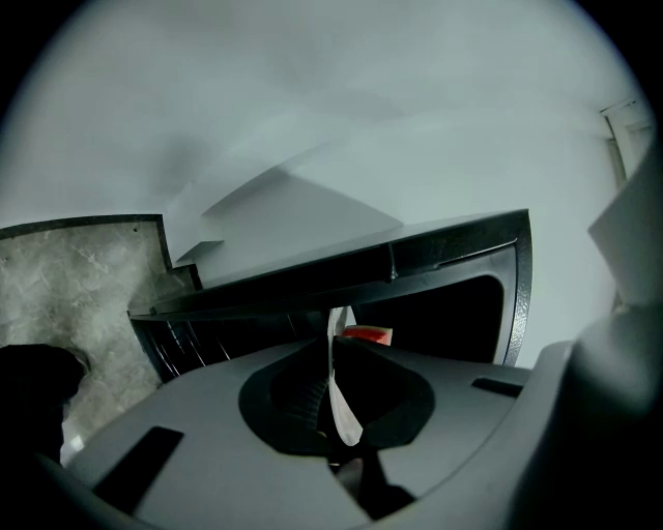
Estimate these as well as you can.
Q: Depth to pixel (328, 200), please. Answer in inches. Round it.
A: 17 in
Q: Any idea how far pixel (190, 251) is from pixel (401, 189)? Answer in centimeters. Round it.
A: 79 cm
